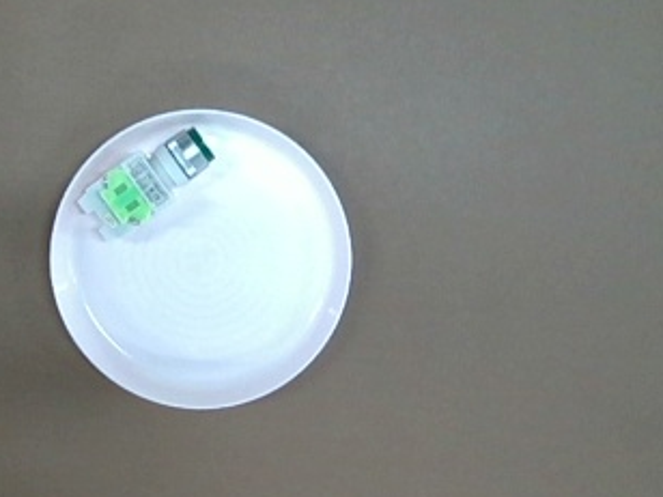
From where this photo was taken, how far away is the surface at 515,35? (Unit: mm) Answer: It's roughly 533 mm from the lens.
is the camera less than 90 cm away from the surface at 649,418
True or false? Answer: True.
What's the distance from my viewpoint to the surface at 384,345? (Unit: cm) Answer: Around 54.4 cm.
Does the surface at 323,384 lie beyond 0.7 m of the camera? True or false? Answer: False.
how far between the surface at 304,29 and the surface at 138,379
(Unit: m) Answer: Somewhere around 0.238 m.
